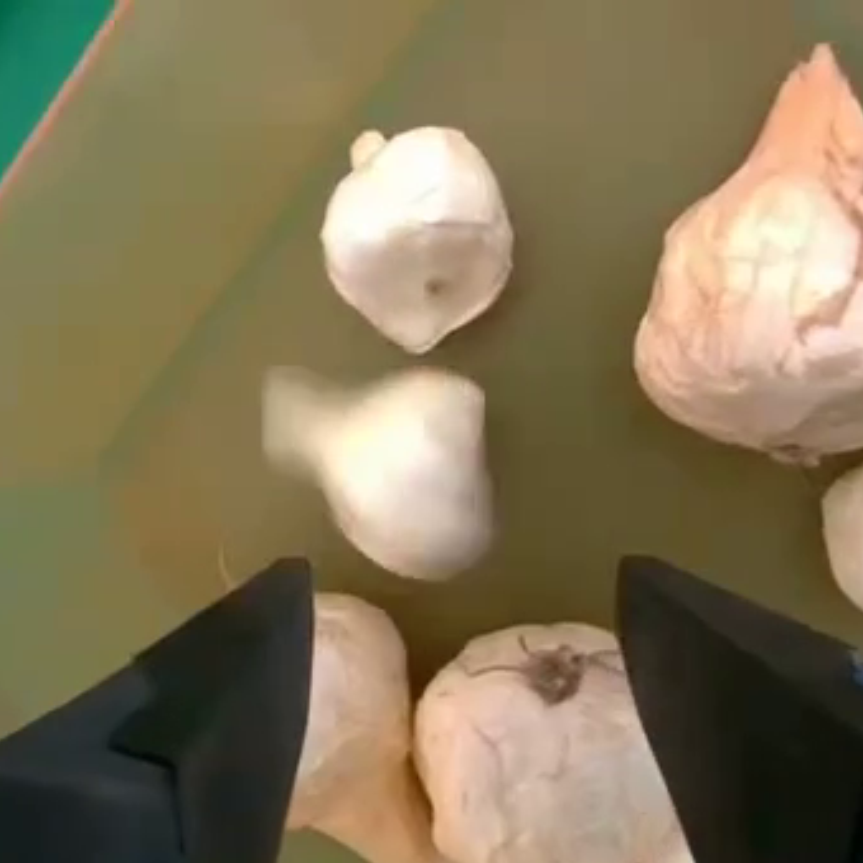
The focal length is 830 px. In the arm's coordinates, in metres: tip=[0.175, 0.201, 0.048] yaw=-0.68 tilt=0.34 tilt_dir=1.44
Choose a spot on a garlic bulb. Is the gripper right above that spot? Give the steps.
Garlic bulb: pixel (397, 470)
Spot straight below the gripper: (489, 555)
Error right in the image ≈ -0.015 m
Error up in the image ≈ 0.016 m
Image right, in the arm's axes = (cos(yaw), sin(yaw)) = (cos(-0.68), sin(-0.68)) = (0.778, -0.629)
Image up, in the arm's axes = (-sin(yaw), cos(yaw)) = (0.629, 0.778)
Move = error right · image right + error up · image up = -0.015 · (0.778, -0.629) + 0.016 · (0.629, 0.778) = (-0.002, 0.022) m
Target = tip + move = (0.175, 0.201) + (-0.002, 0.022) = (0.173, 0.223) m
Length of the move = √((-0.002)² + 0.022²) = 0.022 m
Lined up (within 0.02 m)? 0.022 ≥ 0.02, so no
